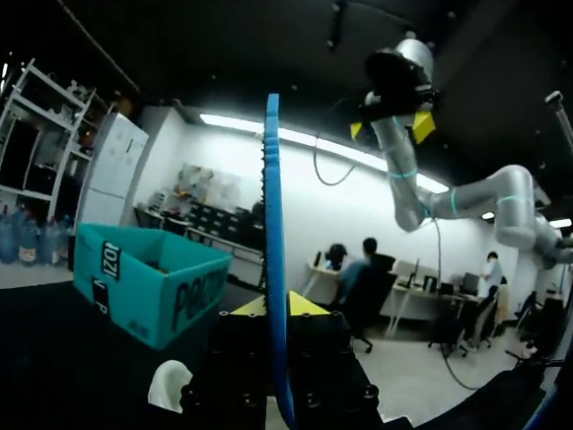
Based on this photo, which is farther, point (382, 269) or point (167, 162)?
point (167, 162)

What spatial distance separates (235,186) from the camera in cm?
309.2

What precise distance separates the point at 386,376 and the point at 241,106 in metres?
4.038

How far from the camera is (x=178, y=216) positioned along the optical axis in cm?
287.9

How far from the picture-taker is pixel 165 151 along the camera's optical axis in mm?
3174

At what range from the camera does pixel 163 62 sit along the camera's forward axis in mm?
2349

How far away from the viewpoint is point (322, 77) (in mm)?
2443

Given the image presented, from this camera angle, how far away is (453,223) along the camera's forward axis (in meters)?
3.094

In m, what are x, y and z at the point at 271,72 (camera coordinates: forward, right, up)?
(2.583, -0.210, 2.129)

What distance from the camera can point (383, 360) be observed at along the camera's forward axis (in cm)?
163.9

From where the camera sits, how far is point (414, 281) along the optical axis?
9.133 ft

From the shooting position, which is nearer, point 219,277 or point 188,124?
point 219,277

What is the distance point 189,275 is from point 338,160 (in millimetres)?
3308

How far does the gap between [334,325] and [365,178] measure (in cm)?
350.7

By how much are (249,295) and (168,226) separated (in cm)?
193.1

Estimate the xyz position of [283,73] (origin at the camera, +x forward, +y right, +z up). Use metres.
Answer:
(2.555, -0.033, 2.080)

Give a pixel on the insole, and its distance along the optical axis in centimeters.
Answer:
[273, 249], 7.8 centimeters

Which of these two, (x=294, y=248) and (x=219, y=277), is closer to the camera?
(x=219, y=277)
